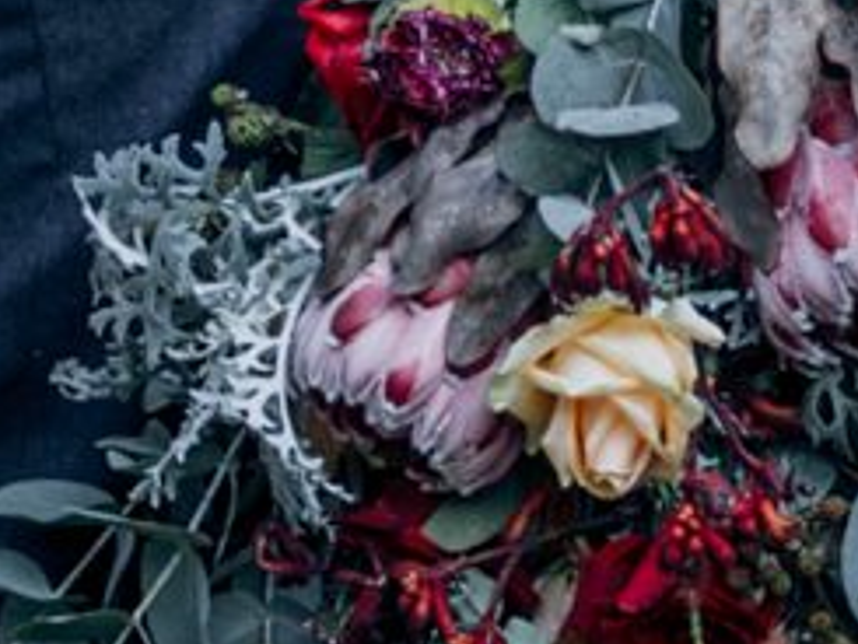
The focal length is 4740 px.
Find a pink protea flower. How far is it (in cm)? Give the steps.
Location: (838, 243)
Edges: (838, 85), (838, 351)
Size in the image = 351 − 85 = 266 px
Actual size ≈ 10.7 cm
Depth = focal length × actual size / size in the image = 4740 × 10.7 / 266 = 190.7 cm
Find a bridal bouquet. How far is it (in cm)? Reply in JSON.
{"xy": [618, 446], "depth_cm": 185.6}
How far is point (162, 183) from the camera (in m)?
2.05
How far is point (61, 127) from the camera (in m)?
2.09
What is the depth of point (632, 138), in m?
1.93
